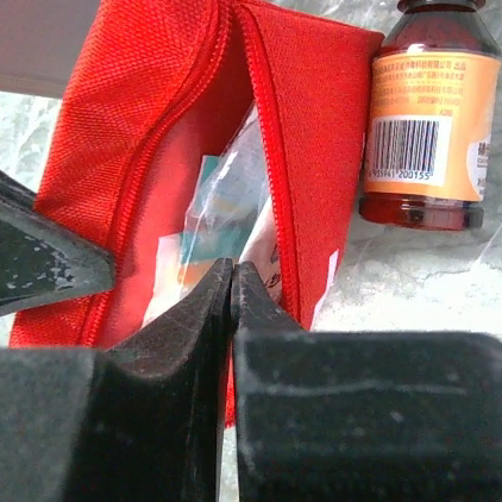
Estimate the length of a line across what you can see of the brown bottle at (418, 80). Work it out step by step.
Physical size ≈ 4.2 cm
Opposite edges: (372, 75), (495, 89)
Size in the image = sqrt((495 - 372)^2 + (89 - 75)^2) = 124 px
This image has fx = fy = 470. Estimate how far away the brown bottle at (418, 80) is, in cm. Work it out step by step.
Depth = focal length * physical size / size in the image = 470 * 4.2 / 124 = 15.9 cm
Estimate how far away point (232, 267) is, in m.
0.141
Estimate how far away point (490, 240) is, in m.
0.188
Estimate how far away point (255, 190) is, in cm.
15.3
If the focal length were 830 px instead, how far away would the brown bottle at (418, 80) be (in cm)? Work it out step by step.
Depth = focal length * physical size / size in the image = 830 * 4.2 / 124 = 28.1 cm
